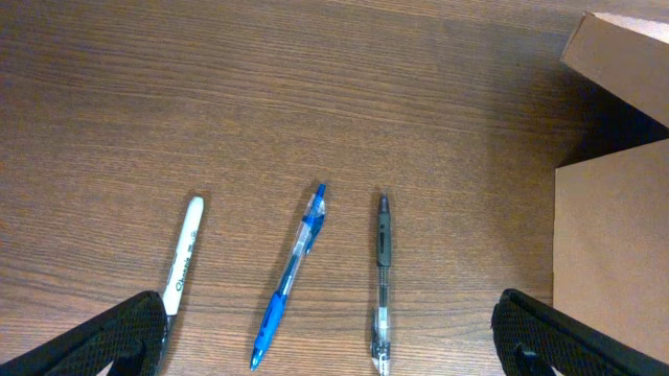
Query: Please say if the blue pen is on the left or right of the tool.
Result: left
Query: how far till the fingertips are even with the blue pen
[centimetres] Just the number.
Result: 15.6
